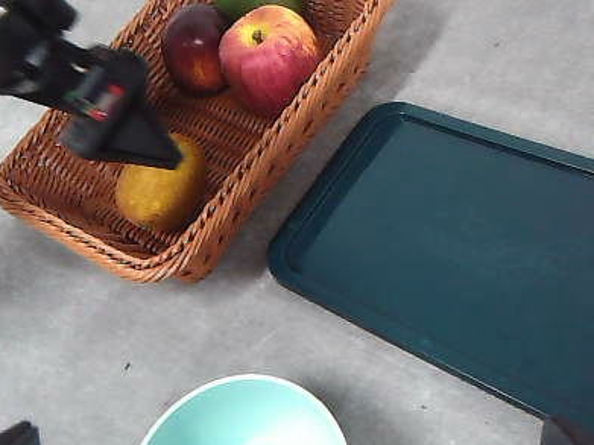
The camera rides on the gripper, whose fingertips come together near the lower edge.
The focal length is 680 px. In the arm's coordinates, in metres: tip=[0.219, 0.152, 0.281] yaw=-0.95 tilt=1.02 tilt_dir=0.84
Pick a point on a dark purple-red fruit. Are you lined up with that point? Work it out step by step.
Dark purple-red fruit: pixel (195, 47)
Spot straight below the gripper: below the image
Gap right in the image ≈ -0.133 m
Gap up in the image ≈ 0.384 m
Image right, in the arm's axes = (cos(yaw), sin(yaw)) = (cos(-0.95), sin(-0.95)) = (0.582, -0.813)
Image up, in the arm's axes = (-sin(yaw), cos(yaw)) = (0.813, 0.582)
Move = gap right * image right + gap up * image up = -0.133 * (0.582, -0.813) + 0.384 * (0.813, 0.582) = (0.235, 0.332) m
New position = tip + move = (0.219, 0.152) + (0.235, 0.332) = (0.454, 0.484) m
Distance to move = sqrt(0.235^2 + 0.332^2) = 0.407 m
Lined up (within 0.02 m)? 0.407 >= 0.02, so no
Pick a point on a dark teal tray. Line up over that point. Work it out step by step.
Dark teal tray: pixel (537, 272)
Spot straight below the gripper: below the image
Gap right in the image ≈ 0.069 m
Gap up in the image ≈ 0.189 m
Image right, in the arm's axes = (cos(yaw), sin(yaw)) = (cos(-0.95), sin(-0.95)) = (0.582, -0.813)
Image up, in the arm's axes = (-sin(yaw), cos(yaw)) = (0.813, 0.582)
Move = gap right * image right + gap up * image up = 0.069 * (0.582, -0.813) + 0.189 * (0.813, 0.582) = (0.194, 0.054) m
New position = tip + move = (0.219, 0.152) + (0.194, 0.054) = (0.413, 0.206) m
Distance to move = sqrt(0.194^2 + 0.054^2) = 0.201 m
Lined up before moving (within 0.02 m)? 0.201 >= 0.02, so no
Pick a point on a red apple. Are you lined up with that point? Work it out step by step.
Red apple: pixel (266, 55)
Spot straight below the gripper: below the image
Gap right in the image ≈ -0.073 m
Gap up in the image ≈ 0.341 m
Image right, in the arm's axes = (cos(yaw), sin(yaw)) = (cos(-0.95), sin(-0.95)) = (0.582, -0.813)
Image up, in the arm's axes = (-sin(yaw), cos(yaw)) = (0.813, 0.582)
Move = gap right * image right + gap up * image up = -0.073 * (0.582, -0.813) + 0.341 * (0.813, 0.582) = (0.235, 0.258) m
New position = tip + move = (0.219, 0.152) + (0.235, 0.258) = (0.454, 0.410) m
Distance to move = sqrt(0.235^2 + 0.258^2) = 0.349 m
Lined up (within 0.02 m)? 0.349 >= 0.02, so no
